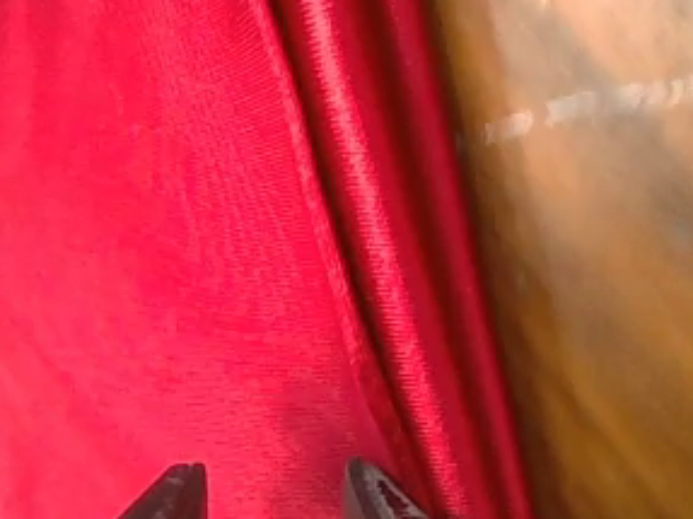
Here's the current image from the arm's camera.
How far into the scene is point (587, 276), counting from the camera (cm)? 11.5 centimeters from the camera.
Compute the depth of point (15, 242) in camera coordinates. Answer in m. About 0.199 meters.
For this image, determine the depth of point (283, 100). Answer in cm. Somewhere near 13.2 centimeters.
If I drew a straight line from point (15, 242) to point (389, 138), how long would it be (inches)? Just about 4.3 inches.
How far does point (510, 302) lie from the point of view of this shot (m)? Estimated at 0.123 meters.
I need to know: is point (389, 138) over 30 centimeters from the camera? no
